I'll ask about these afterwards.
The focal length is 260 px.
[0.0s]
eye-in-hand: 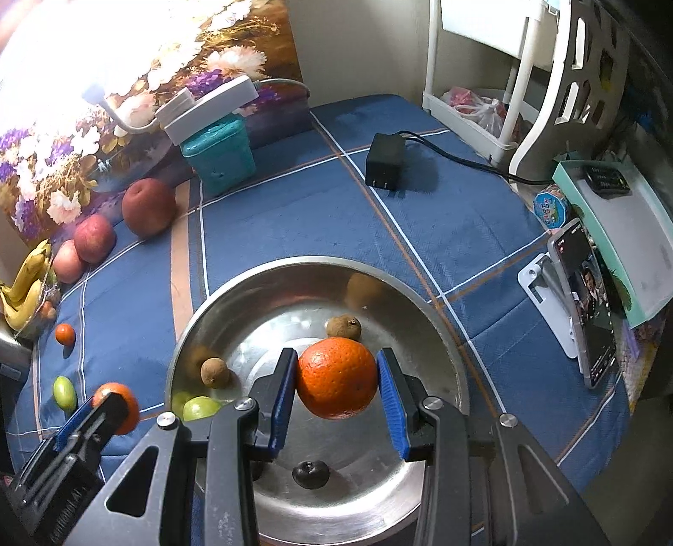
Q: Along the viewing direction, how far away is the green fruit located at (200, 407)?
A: 15.7 cm
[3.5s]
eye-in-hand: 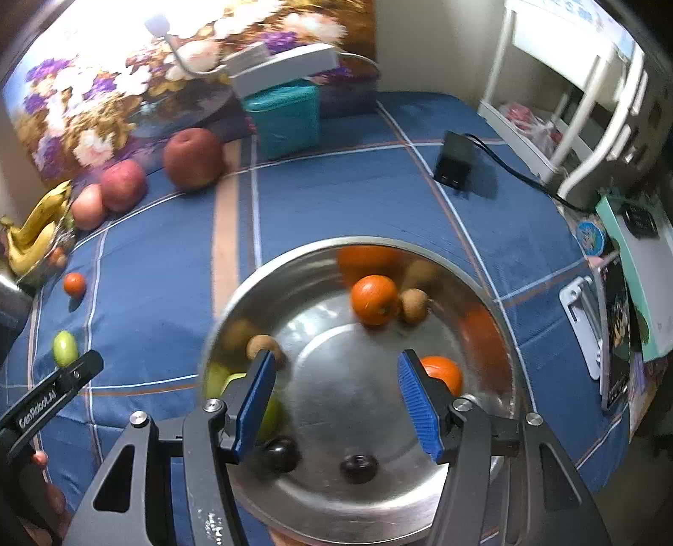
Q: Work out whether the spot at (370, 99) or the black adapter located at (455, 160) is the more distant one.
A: The spot at (370, 99)
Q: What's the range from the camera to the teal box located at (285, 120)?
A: 25.0 cm
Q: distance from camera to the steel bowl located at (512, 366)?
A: 14.9 cm
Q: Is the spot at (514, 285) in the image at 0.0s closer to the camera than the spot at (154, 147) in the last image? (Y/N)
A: Y
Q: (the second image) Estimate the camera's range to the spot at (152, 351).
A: 19.1 cm
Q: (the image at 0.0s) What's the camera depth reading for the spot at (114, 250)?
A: 28.8 cm
